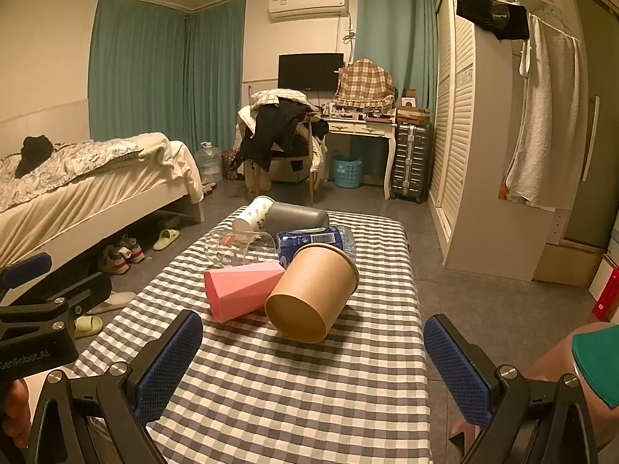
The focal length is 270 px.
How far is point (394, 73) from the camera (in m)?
2.28
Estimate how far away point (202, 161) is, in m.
2.67
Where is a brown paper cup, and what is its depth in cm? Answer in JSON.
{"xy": [308, 298], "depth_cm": 25.4}
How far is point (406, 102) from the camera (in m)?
2.32
